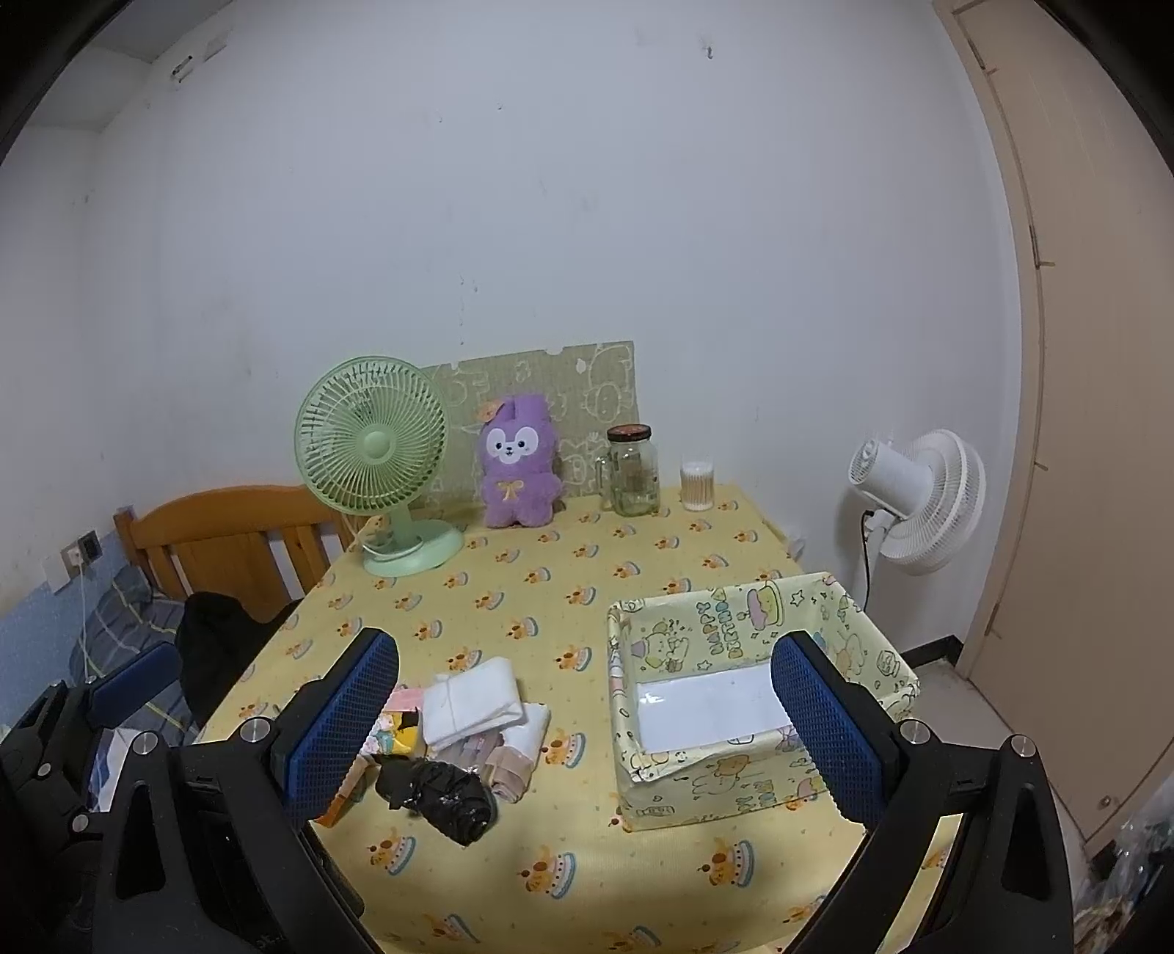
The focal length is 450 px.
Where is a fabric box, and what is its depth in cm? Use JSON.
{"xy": [690, 657], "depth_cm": 36.3}
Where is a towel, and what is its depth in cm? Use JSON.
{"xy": [475, 700], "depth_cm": 33.5}
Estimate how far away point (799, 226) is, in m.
0.67
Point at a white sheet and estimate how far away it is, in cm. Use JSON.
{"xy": [735, 704], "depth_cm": 34.0}
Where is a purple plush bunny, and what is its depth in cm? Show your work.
Position in the image: (515, 445)
Opposite edges: (515, 396), (524, 524)
Apparent span = sqrt((524 - 515)^2 + (524 - 396)^2) = 128 px
True span ≈ 22.3 cm
Distance = focal length * true span / apparent span = 450 * 22.3 / 128 = 78.4 cm
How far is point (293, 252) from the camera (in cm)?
65.6
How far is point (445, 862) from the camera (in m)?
0.23
